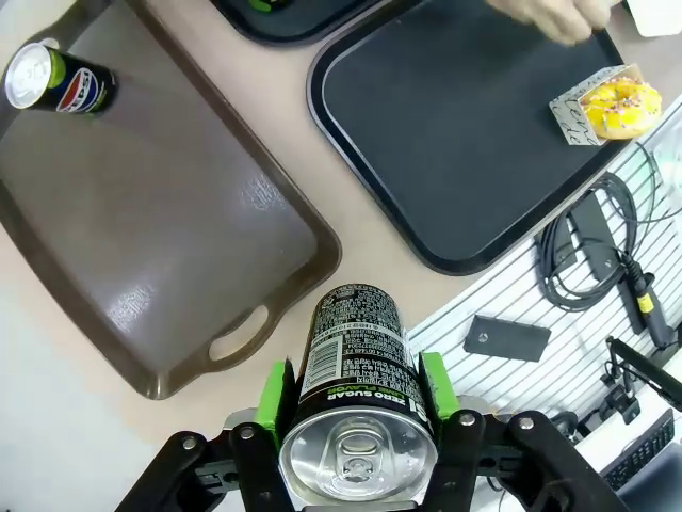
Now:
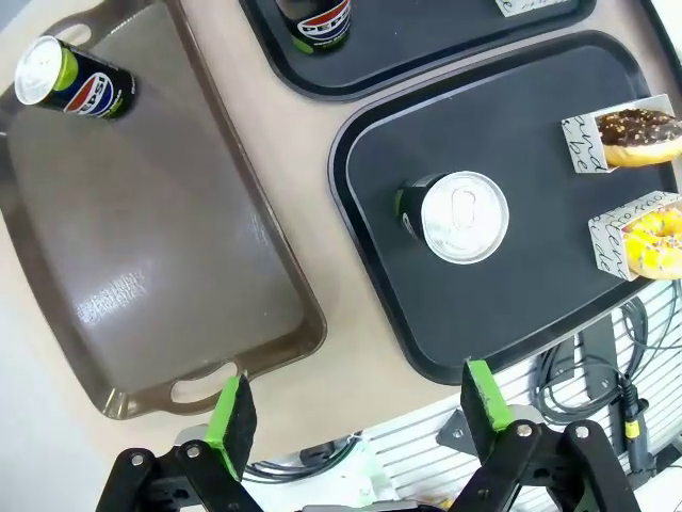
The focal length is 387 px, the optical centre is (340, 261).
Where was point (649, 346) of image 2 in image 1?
[640, 221]
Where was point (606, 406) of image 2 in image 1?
[615, 286]
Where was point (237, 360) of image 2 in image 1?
[266, 301]
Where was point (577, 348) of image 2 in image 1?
[572, 234]
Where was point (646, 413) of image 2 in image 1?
[655, 286]
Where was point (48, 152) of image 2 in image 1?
[40, 162]
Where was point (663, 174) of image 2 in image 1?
[609, 55]
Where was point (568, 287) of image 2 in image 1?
[547, 165]
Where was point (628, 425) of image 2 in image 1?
[640, 300]
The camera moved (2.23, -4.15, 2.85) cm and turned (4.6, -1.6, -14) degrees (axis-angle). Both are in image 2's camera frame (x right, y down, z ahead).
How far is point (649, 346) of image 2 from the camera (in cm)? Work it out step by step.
Same point in image 1: (640, 221)
Lens distortion: too large to triangulate
Depth: about 50.8 cm
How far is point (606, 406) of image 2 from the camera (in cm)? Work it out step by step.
Same point in image 1: (615, 286)
Lens distortion: too large to triangulate
Depth: about 54.6 cm
